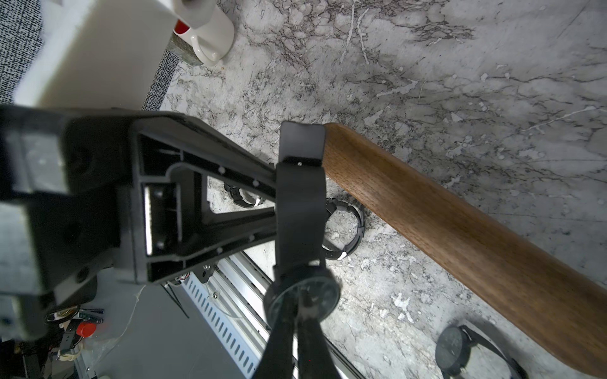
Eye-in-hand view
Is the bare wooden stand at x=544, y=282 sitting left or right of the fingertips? Hmm, right.
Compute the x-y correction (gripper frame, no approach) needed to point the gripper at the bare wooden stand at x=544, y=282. Go 6.5 in to the right and 1.1 in down.
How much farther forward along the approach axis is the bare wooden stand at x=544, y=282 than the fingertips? 1.5 in in the pointing direction.
